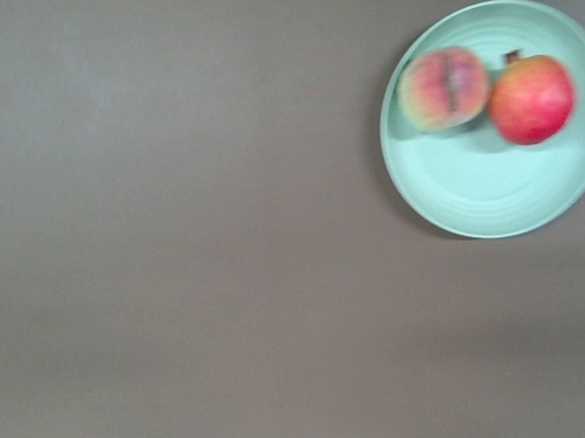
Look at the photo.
Determine the bigger item in real life: the red apple-like fruit at (445, 87) or the green plate at (477, 184).
A: the red apple-like fruit B: the green plate
Answer: B
From the red apple-like fruit at (445, 87), in which camera directions and by how much does the green plate at (477, 184) lie? Left/right, up/down, forward/back please.
A: 5.3 centimetres to the right, then 6.8 centimetres up, then 8.5 centimetres forward B: 5.3 centimetres to the left, then 6.8 centimetres down, then 8.5 centimetres forward C: 5.3 centimetres to the right, then 6.8 centimetres down, then 8.5 centimetres forward D: 5.3 centimetres to the left, then 6.8 centimetres up, then 8.5 centimetres forward
Answer: C
